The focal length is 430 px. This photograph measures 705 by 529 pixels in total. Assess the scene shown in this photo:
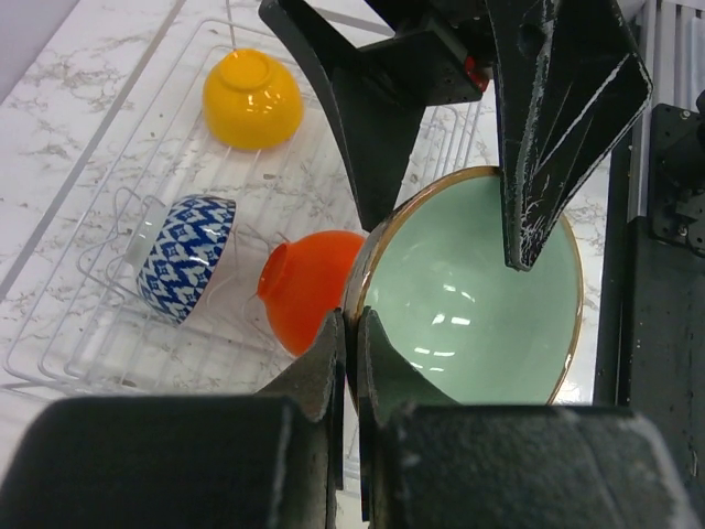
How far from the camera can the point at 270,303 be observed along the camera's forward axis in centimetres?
32.5

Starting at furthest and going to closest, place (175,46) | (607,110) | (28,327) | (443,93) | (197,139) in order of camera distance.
(175,46)
(197,139)
(28,327)
(443,93)
(607,110)

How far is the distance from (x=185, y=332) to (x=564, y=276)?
34.6 centimetres

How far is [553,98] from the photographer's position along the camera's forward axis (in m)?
0.145

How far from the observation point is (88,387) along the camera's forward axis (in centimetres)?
38.8

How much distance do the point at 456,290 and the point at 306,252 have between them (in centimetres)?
16.1

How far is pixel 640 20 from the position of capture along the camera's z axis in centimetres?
63.5

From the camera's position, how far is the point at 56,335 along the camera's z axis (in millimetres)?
401

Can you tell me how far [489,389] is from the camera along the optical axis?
19.0 cm

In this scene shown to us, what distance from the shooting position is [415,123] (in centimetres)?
23.9

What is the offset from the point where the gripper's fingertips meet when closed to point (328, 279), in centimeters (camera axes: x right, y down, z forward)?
(-2.0, -0.9, 16.2)

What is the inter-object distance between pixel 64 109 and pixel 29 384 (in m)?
0.306

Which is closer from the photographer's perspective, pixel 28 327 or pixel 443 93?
pixel 443 93

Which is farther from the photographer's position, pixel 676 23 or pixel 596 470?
pixel 676 23

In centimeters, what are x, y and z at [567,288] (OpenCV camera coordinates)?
(9.0, 1.0, 18.6)

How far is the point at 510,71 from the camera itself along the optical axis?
13.4 cm

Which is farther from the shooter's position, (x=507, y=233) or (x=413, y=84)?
(x=413, y=84)

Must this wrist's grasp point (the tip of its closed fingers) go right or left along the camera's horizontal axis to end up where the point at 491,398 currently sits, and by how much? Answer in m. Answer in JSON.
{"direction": "right", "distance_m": 0.060}

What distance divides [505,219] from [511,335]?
0.203ft

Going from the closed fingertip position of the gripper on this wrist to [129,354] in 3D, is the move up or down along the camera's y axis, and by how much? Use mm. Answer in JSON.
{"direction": "down", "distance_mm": 64}

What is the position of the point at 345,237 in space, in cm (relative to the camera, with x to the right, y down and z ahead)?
(-1.1, -2.2, 33.7)

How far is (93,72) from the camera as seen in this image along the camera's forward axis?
509 mm

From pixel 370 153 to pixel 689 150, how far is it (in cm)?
45.2

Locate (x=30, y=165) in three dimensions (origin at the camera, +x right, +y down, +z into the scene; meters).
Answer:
(-0.354, -0.108, 0.460)

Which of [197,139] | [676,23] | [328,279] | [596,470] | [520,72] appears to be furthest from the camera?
[676,23]

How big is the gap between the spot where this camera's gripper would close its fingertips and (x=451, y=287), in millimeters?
54

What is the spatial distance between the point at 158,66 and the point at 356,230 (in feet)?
1.053
